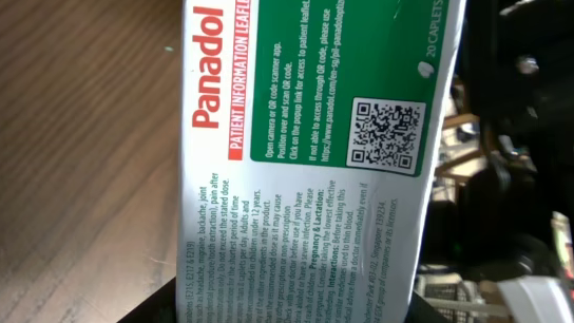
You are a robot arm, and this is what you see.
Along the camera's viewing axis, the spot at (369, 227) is 6.6 centimetres out.
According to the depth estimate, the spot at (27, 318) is 14.5 centimetres from the camera.
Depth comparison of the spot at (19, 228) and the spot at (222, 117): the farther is the spot at (19, 228).
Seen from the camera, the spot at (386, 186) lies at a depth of 6.5 centimetres.
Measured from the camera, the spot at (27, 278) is 14.7 centimetres away.
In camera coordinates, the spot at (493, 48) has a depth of 14.3 centimetres.
